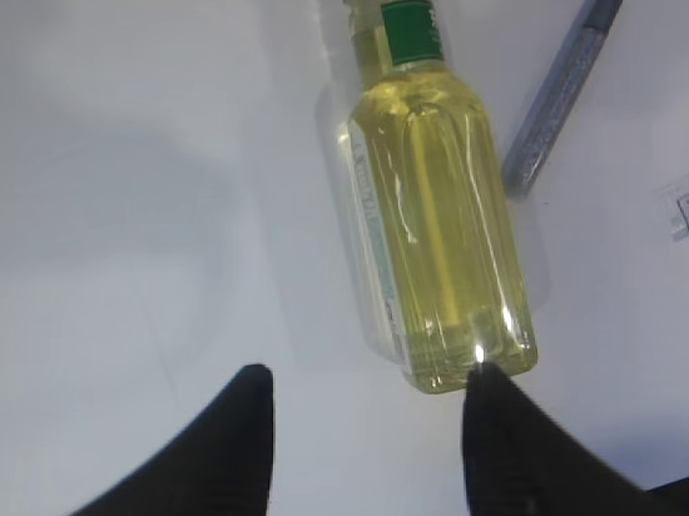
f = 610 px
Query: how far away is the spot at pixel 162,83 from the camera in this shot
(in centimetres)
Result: 31.1 cm.
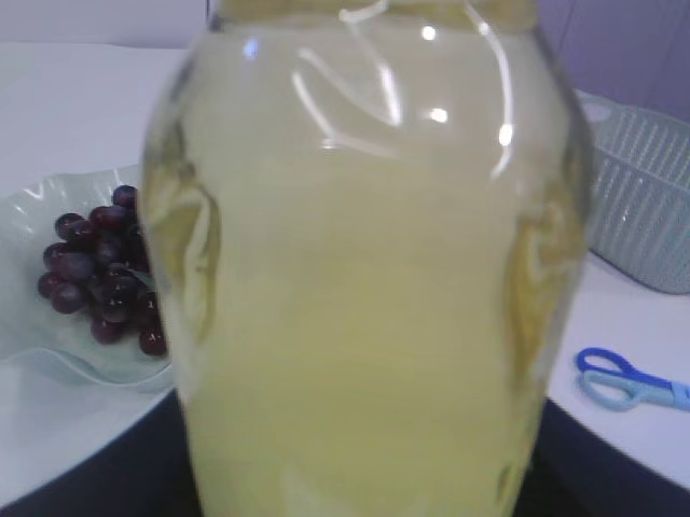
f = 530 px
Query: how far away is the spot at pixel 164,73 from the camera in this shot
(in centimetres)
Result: 76.6 cm.
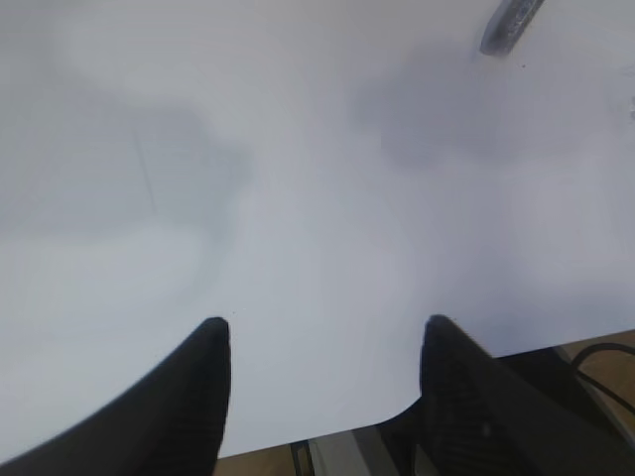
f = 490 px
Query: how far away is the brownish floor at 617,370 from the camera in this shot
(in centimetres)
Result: 117.5 cm.
